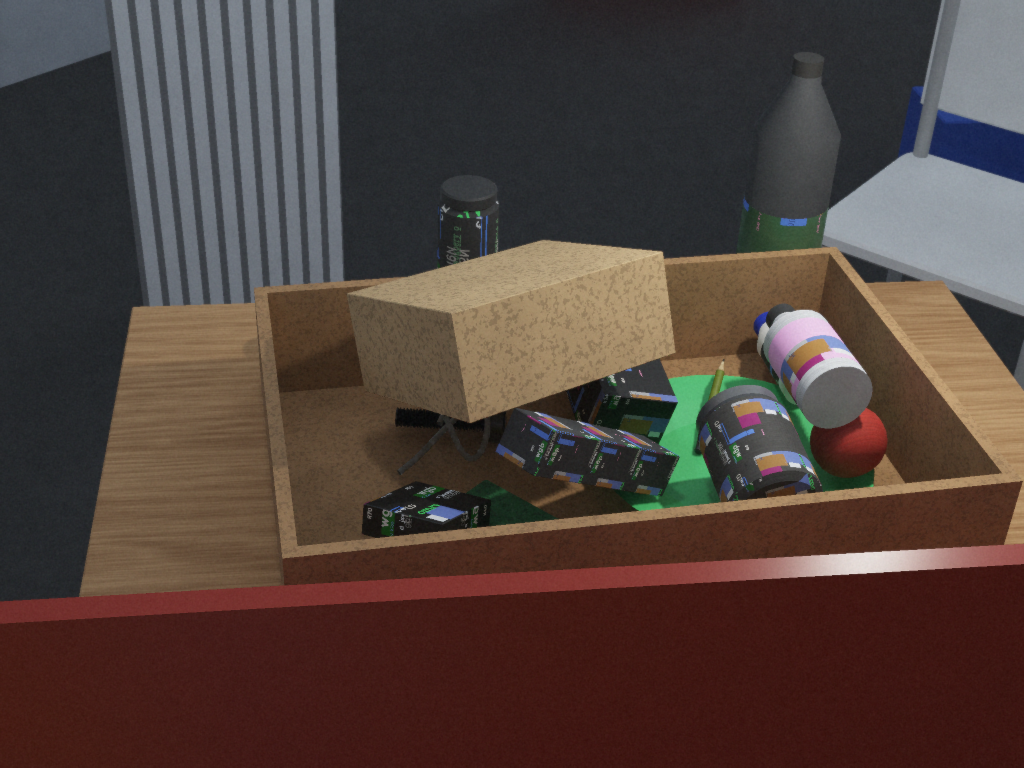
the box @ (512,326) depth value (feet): 4
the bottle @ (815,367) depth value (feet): 4
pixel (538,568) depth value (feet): 4
